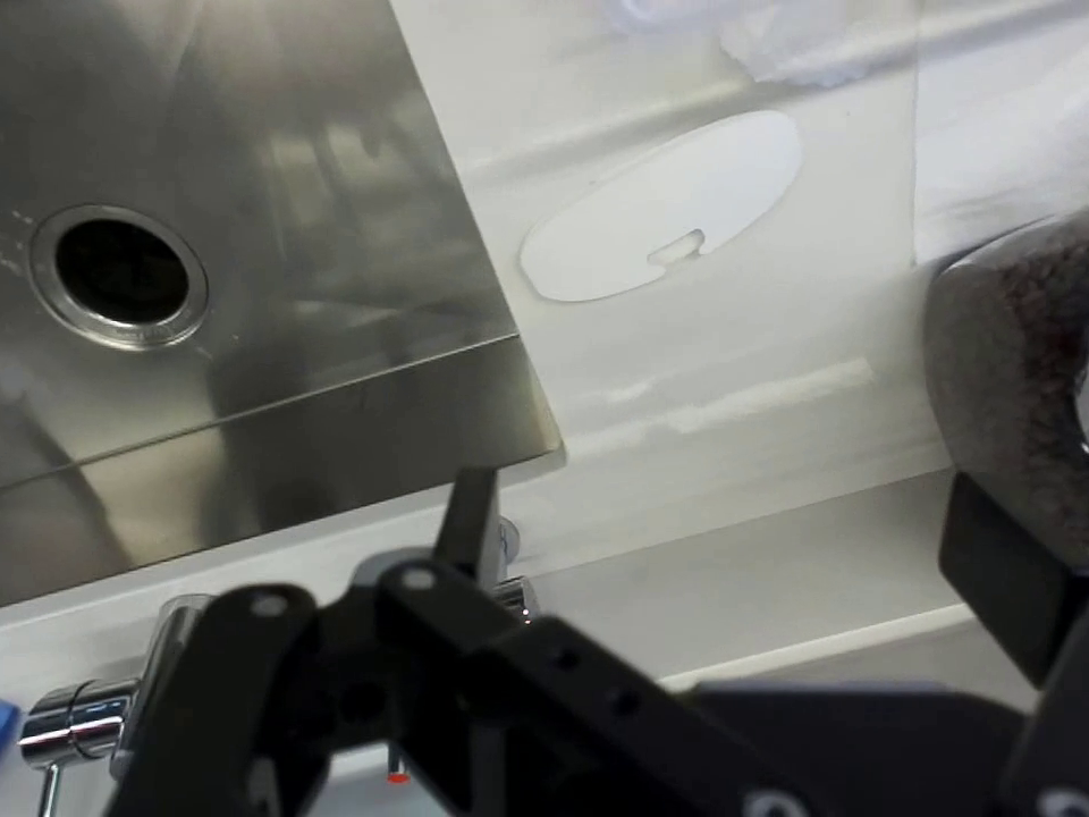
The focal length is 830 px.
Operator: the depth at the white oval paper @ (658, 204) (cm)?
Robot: 41 cm from the camera.
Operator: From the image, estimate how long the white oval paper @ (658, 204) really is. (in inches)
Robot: 6 in or so.
